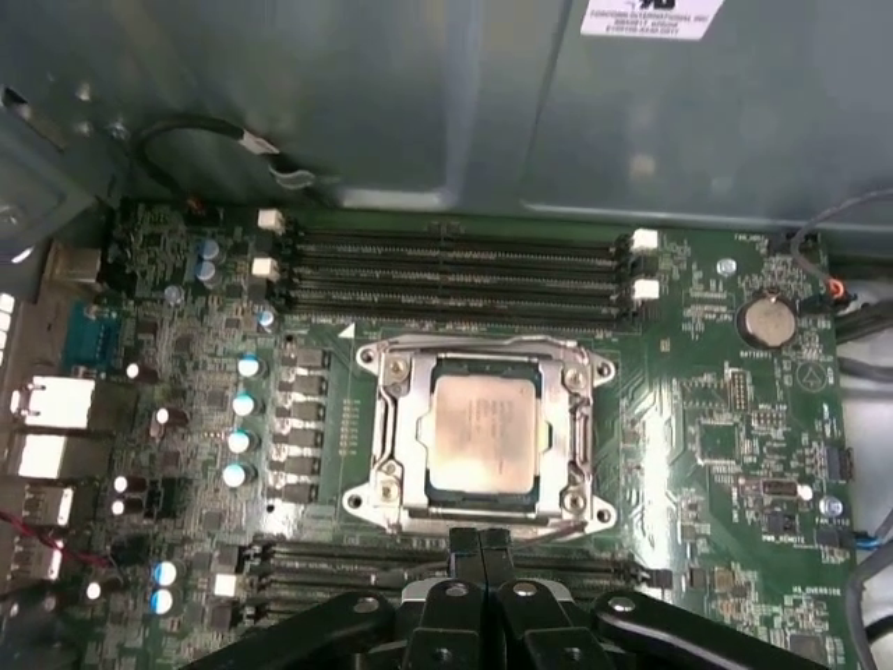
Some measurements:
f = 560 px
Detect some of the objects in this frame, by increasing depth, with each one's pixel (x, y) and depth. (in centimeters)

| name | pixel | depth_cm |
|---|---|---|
| red wire | [21, 528] | 16.7 |
| black cable | [850, 591] | 19.3 |
| blue capacitor | [161, 603] | 19.4 |
| black RAM slot | [281, 577] | 20.0 |
| metal CPU socket bracket | [448, 450] | 20.6 |
| green motherboard | [719, 457] | 21.4 |
| black cable | [797, 242] | 21.5 |
| blue capacitor | [265, 318] | 21.6 |
| blue capacitor | [208, 250] | 22.2 |
| black RAM slot | [482, 316] | 22.3 |
| black RAM slot | [420, 289] | 22.5 |
| black RAM slot | [556, 271] | 22.6 |
| black RAM slot | [403, 258] | 22.7 |
| black cable | [849, 366] | 23.3 |

